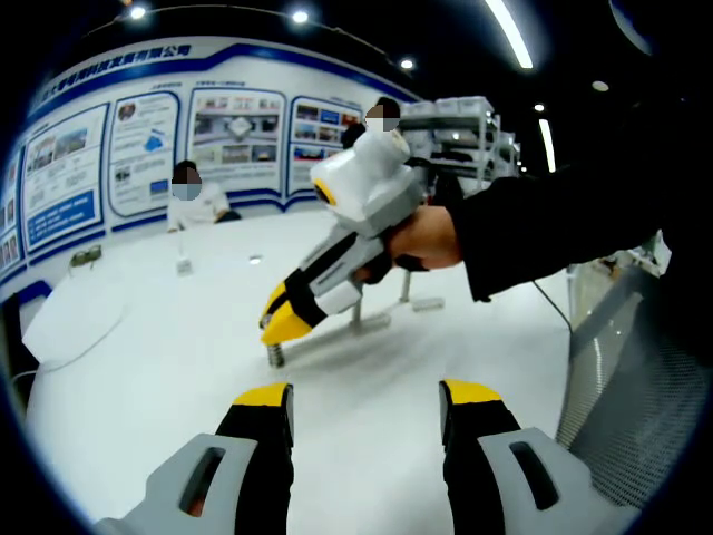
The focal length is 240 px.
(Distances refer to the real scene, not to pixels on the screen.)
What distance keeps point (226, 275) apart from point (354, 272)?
33.9cm

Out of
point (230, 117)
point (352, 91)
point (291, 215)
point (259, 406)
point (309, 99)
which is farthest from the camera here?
point (352, 91)

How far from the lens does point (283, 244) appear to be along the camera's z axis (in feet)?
1.98

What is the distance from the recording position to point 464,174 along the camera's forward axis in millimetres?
2427

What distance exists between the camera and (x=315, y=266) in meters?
0.21

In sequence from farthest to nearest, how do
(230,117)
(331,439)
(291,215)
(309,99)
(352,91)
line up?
(352,91) → (309,99) → (230,117) → (291,215) → (331,439)

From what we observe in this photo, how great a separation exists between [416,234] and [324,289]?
0.08 metres

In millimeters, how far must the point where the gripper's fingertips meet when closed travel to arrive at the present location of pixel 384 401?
88

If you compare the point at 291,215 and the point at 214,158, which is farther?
the point at 214,158

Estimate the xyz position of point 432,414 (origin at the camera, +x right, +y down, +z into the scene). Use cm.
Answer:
(6.1, 11.9, 16.9)

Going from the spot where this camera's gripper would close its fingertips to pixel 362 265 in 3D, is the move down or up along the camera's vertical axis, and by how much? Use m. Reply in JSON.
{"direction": "up", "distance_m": 0.064}

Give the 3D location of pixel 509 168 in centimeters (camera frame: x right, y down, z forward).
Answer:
(216.9, -153.1, 271.7)

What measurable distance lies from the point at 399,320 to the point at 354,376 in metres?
0.12

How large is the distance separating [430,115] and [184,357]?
2962 millimetres

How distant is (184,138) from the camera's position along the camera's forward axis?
130.9cm

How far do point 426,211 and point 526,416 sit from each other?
214 mm

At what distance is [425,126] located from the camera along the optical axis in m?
2.64

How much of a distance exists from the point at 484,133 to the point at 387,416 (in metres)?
2.45

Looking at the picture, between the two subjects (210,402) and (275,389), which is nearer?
(275,389)

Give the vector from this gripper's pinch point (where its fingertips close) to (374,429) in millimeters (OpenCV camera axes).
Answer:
(7, 63, 40)

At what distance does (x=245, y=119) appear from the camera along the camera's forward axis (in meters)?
1.62

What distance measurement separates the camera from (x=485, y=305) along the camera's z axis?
0.35 m

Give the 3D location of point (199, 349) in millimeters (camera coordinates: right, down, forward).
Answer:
(-184, 86, 213)

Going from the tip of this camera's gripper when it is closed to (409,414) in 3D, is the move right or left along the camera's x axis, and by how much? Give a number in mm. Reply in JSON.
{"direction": "right", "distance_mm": 37}

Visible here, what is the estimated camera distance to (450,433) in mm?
69

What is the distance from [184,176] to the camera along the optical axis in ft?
4.42

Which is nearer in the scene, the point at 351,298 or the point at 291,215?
the point at 351,298
